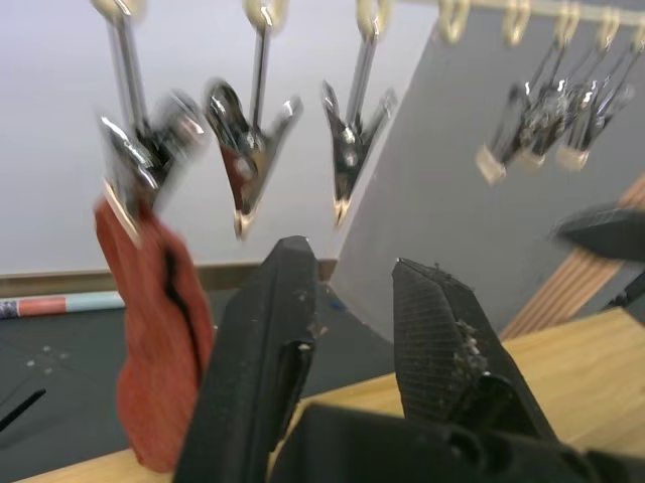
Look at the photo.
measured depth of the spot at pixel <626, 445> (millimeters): 307
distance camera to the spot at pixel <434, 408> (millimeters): 70
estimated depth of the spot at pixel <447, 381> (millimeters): 68
